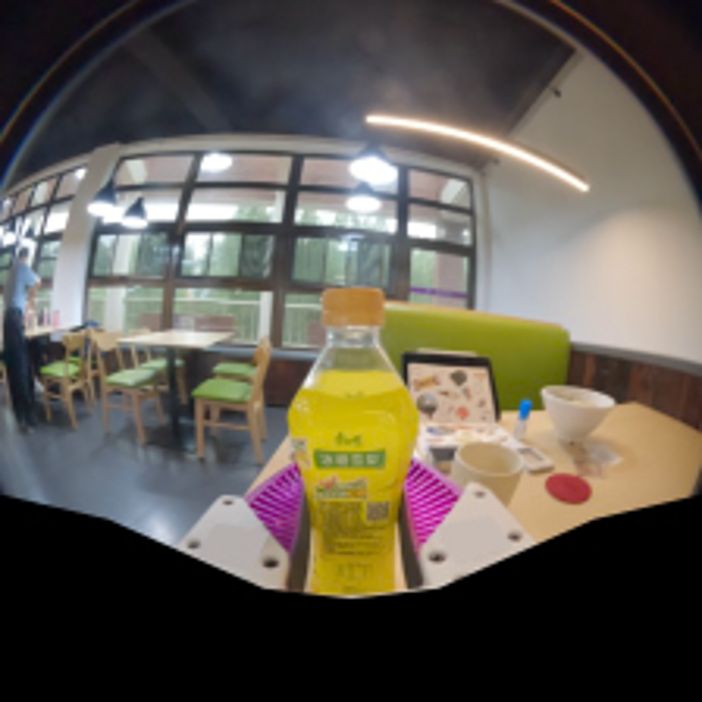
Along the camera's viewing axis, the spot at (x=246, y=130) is 7.5 feet out.
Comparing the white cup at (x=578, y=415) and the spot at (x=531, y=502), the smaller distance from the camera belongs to the spot at (x=531, y=502).
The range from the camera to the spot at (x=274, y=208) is 9.3 feet.
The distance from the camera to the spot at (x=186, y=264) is 8.9 feet.
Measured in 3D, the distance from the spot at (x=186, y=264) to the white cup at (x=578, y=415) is 11.6 feet.
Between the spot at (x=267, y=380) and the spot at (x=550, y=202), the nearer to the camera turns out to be the spot at (x=550, y=202).
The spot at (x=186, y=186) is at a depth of 8.0 feet.
